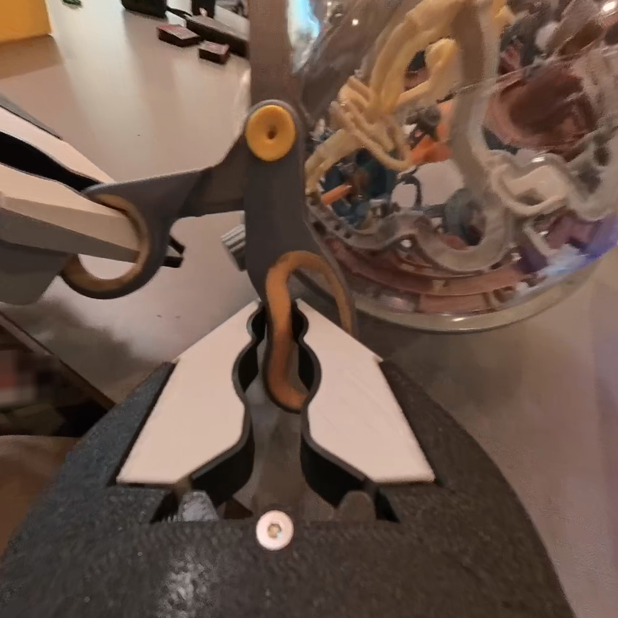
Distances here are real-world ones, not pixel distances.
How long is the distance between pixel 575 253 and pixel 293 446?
0.511 feet

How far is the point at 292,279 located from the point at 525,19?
0.164 meters

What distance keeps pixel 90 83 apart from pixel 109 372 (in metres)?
0.381

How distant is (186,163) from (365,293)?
0.790ft

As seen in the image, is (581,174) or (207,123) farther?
(207,123)

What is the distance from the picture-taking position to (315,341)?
10.5cm

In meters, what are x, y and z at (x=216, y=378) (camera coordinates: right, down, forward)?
(-0.027, 0.020, 0.086)

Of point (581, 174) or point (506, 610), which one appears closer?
point (506, 610)

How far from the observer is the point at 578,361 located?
0.257m

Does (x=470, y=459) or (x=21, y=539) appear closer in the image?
(x=21, y=539)

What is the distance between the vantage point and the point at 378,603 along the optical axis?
1.65 inches

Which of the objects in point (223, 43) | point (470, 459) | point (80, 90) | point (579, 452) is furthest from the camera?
point (223, 43)

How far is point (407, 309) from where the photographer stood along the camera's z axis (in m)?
0.159

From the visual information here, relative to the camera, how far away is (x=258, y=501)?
134mm

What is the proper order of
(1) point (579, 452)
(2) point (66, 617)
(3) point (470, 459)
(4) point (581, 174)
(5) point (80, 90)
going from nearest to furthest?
(2) point (66, 617) → (3) point (470, 459) → (4) point (581, 174) → (1) point (579, 452) → (5) point (80, 90)

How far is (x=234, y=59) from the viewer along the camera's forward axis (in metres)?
0.534

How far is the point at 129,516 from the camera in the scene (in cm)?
5.2

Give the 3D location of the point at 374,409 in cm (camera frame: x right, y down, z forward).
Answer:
(1.6, 2.6, 8.0)

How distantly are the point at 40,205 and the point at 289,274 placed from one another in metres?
0.087

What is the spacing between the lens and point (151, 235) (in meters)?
0.125

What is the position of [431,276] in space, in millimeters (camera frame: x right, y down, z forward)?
(57, -14, 155)

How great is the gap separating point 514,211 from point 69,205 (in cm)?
16.9

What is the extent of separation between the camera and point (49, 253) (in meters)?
0.118
